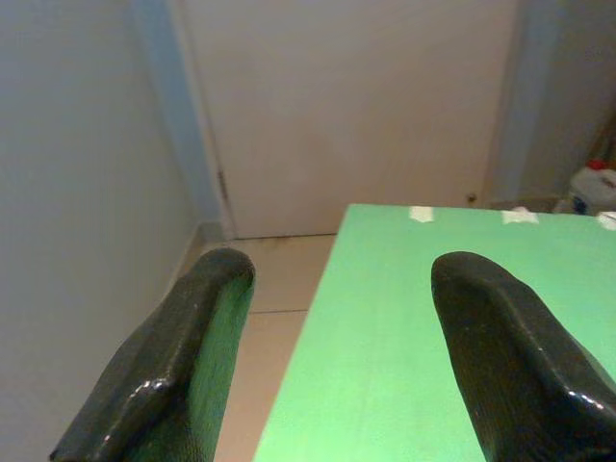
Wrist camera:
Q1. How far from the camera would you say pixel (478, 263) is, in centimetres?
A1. 8.6 cm

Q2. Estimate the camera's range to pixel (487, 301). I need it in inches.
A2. 2.9 in

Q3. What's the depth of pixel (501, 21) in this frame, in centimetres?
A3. 93.1 cm

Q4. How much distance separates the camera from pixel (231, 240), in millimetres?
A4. 1308 mm

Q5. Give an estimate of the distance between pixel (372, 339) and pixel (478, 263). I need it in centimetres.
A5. 33.6 cm

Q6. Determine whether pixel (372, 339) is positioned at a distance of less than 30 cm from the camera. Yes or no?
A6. no

